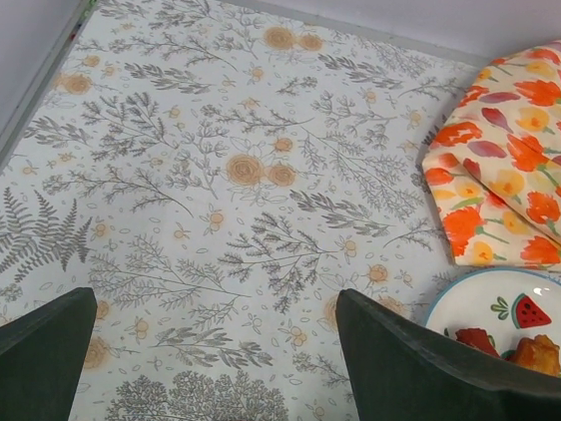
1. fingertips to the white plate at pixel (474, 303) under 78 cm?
Yep.
